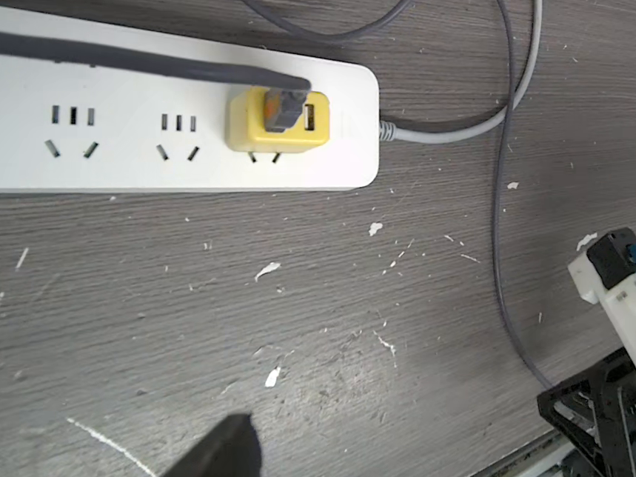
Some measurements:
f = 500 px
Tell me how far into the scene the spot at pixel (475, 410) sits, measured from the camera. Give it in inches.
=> 15.8 in
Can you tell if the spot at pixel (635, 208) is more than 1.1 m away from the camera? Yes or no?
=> no
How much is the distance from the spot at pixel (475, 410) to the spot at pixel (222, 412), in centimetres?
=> 19.7 cm
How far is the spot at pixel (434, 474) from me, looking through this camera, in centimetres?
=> 38.8 cm
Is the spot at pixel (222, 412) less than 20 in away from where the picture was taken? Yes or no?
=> yes
